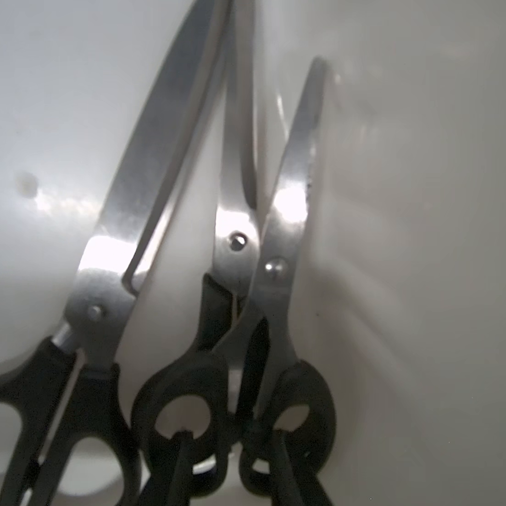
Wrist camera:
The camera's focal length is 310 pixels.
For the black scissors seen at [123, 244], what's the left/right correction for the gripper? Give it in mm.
Left: 30 mm.
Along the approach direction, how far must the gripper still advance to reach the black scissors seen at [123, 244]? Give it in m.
~0.017 m.
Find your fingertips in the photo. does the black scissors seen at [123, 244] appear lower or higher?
Higher.
